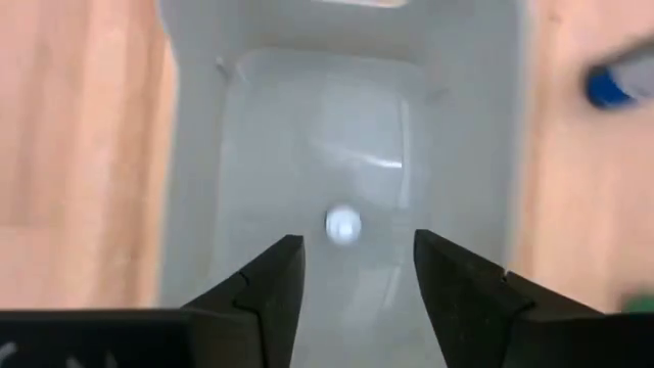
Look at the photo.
In the wrist image, what vertical offset does the small bottle have from the end effector's pointing axis?
A. up by 4.6 cm B. down by 4.6 cm
A
distance from fingertips to the white cap?
A. 2.8 cm B. 4.4 cm C. 11.0 cm D. 7.0 cm
B
Is the small bottle left or right of the robot hand?
A. right B. left
A
